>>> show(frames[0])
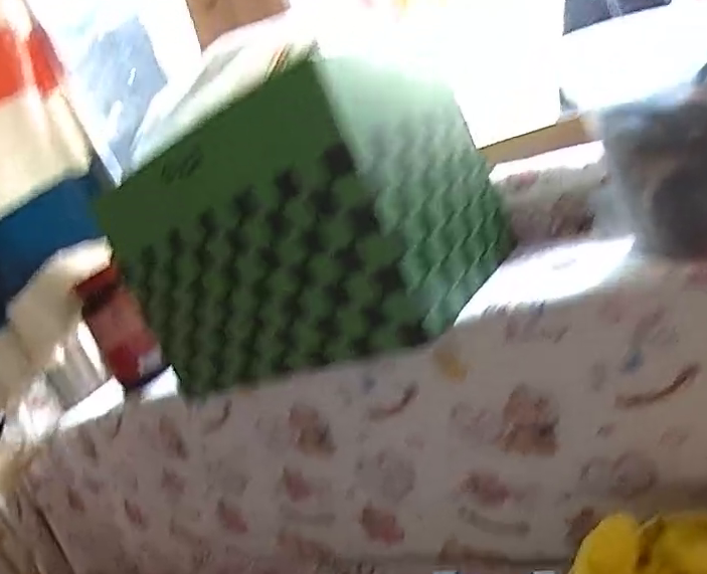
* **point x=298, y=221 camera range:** 260 mm
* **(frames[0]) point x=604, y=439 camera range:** 249 mm
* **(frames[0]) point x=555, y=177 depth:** 335 mm
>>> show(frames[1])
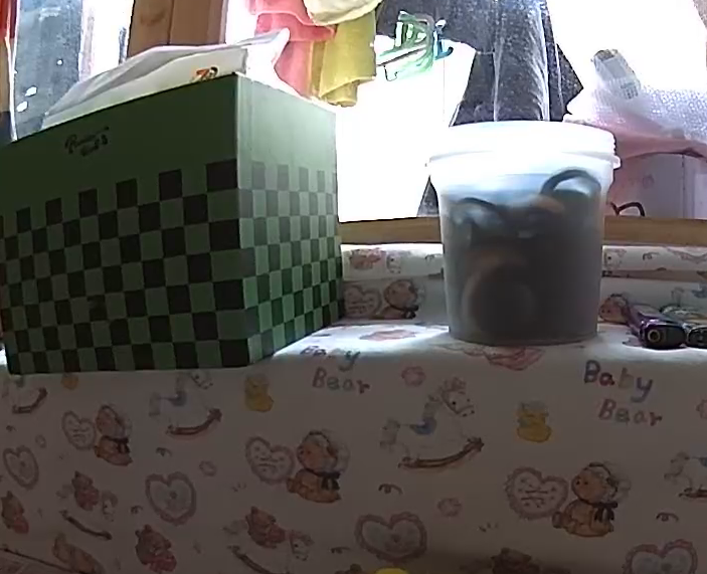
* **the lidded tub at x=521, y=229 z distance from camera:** 269 mm
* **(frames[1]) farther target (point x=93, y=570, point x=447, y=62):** Point x=447, y=62
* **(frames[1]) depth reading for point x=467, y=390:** 262 mm
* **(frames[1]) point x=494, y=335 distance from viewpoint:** 279 mm
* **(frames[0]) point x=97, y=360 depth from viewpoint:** 576 mm
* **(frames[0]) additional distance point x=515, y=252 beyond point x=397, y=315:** 85 mm
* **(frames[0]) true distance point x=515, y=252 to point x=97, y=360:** 428 mm
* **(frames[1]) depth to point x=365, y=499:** 279 mm
